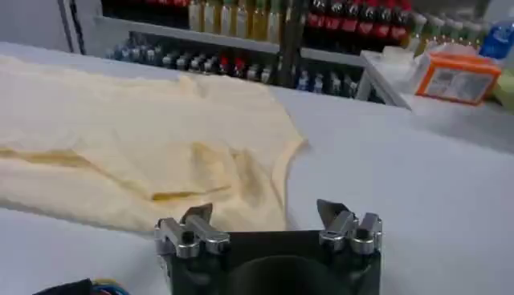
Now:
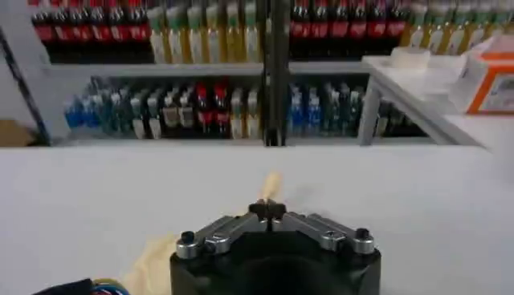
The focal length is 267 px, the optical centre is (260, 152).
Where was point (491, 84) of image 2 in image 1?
[433, 74]
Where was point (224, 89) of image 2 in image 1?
[243, 61]
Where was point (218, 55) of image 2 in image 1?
[243, 31]
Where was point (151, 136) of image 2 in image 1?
hidden
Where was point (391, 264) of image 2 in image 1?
[317, 136]
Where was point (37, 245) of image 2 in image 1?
[129, 98]
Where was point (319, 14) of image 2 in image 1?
[333, 10]
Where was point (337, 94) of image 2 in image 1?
[339, 82]
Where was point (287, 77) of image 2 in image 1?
[297, 59]
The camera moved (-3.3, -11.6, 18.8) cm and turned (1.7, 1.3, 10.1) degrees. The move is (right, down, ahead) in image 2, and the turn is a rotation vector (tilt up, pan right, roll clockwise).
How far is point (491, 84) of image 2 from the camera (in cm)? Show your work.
Match in image 1: (433, 74)
Lens distortion: small
Corrected for the turn = (433, 74) rotated by (-1.7, -1.3, -10.1) degrees = (408, 56)
Parallax in x = 408 - 491 = -83 px
Pixels from centre = 408 - 260 = 148 px
Depth = (focal length × move right - pixels from centre × move ahead) / parallax = (267 × (-3.3) - 148 × 18.8) / (-83) = (-881.1 - 2782.4) / (-83) = -3663.5 / (-83) = 44.1 cm
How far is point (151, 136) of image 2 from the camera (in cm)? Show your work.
Match in image 1: hidden, so can't triangulate
Depth by eye ≈ 119.4 cm
